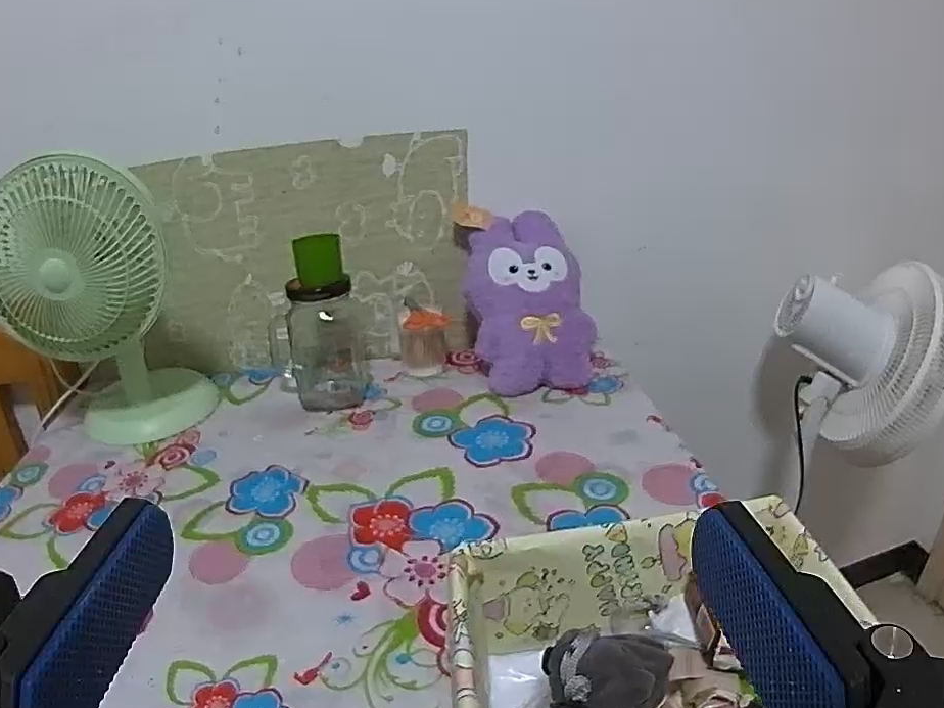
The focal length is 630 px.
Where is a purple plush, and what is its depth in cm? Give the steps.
Location: (523, 278)
Edge pixels: (477, 314), (579, 294)
Size in the image = sqrt((579 - 477)^2 + (314 - 294)^2) = 104 px
Real size ≈ 11.8 cm
Depth = focal length * real size / size in the image = 630 * 11.8 / 104 = 71.5 cm
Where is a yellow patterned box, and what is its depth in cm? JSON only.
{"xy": [517, 592], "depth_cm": 31.7}
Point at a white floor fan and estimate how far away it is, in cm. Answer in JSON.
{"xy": [892, 347], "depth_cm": 64.6}
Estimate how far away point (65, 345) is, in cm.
55.7
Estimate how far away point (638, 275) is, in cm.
80.7
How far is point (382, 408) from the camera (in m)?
0.678
